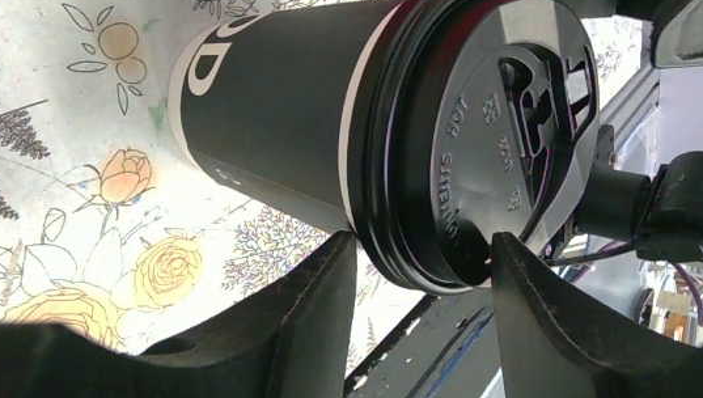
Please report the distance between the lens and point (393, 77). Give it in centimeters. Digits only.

12.1

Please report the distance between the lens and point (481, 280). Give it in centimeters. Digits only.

14.0

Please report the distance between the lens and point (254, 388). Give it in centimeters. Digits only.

6.5

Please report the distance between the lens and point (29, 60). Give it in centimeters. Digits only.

17.1

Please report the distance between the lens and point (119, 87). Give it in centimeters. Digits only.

19.0

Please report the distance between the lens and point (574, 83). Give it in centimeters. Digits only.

15.2

